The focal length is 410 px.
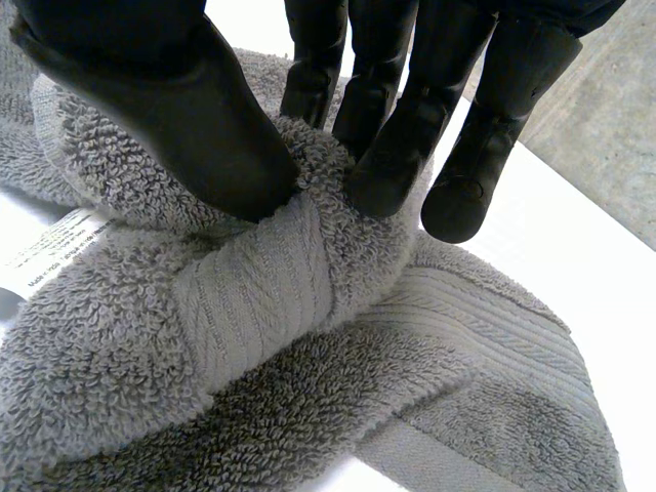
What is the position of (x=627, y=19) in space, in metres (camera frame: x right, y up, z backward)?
(0.404, 0.297, -0.534)

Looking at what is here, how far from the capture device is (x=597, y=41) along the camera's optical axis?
56.0 cm

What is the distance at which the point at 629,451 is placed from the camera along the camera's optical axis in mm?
337

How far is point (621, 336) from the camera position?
42.0 cm

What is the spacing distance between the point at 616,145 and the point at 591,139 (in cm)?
3.2

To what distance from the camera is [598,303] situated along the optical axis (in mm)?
443

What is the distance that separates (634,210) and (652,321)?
181 millimetres

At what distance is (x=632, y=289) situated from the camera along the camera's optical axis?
0.474 metres

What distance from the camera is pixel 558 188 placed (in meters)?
0.575

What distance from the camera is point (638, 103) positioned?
0.536m

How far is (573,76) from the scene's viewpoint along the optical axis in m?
0.587

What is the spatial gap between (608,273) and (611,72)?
0.942 feet

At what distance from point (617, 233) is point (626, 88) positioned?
197 mm

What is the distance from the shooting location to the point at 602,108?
0.567 m

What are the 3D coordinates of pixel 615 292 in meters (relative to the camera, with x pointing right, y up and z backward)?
(0.336, -0.058, -0.462)

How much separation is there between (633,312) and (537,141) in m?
0.302

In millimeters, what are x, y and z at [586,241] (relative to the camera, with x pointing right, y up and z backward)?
(336, 2, -512)
